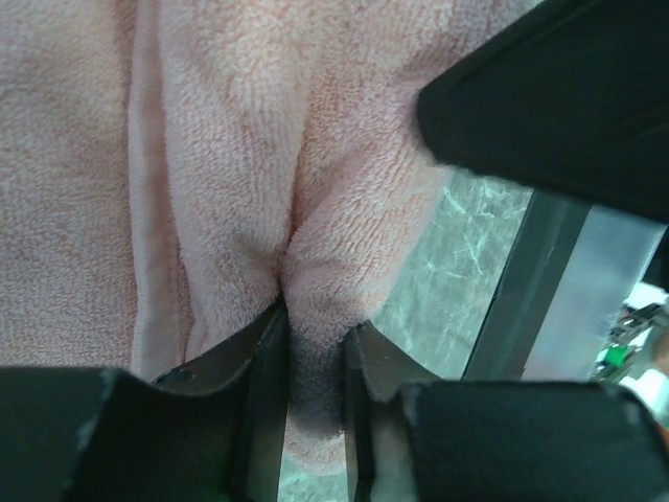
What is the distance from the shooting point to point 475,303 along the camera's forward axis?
29.2 centimetres

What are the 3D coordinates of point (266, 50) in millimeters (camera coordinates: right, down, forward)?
(-14, -43, 86)

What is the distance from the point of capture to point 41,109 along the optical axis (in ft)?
0.305

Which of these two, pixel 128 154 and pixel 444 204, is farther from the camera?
pixel 444 204

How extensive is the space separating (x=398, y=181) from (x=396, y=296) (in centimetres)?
12.4

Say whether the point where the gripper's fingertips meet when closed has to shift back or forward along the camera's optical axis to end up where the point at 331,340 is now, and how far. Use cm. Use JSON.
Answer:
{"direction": "back", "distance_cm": 3.4}

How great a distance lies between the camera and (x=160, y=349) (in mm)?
129

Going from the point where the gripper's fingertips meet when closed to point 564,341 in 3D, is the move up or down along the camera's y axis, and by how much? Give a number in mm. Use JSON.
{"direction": "down", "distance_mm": 89}

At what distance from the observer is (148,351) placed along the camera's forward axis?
5.00 inches

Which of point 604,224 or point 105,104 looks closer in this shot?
point 105,104

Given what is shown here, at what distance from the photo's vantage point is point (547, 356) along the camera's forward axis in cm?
46.5

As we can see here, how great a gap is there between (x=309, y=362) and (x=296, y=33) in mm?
84

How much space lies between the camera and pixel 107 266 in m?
0.115

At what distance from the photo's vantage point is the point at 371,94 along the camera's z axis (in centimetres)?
10.0

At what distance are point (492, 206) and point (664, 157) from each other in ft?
0.665

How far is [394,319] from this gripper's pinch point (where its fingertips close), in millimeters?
91

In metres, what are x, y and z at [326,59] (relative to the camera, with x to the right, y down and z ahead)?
(-0.001, -0.046, 0.096)

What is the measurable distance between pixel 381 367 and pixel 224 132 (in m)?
0.062

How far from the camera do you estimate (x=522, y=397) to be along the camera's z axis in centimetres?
3.3

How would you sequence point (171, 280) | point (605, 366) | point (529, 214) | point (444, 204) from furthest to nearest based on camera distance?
point (605, 366)
point (529, 214)
point (444, 204)
point (171, 280)

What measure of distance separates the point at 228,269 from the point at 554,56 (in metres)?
0.087

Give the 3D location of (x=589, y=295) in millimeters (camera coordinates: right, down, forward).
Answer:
(311, 51, 492)

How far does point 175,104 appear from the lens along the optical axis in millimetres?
91

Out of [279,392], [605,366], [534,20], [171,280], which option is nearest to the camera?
[534,20]

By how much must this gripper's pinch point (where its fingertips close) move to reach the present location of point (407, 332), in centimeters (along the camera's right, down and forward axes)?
(5.0, 2.9, 9.4)

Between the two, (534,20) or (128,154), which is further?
(128,154)

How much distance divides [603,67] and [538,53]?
1.0cm
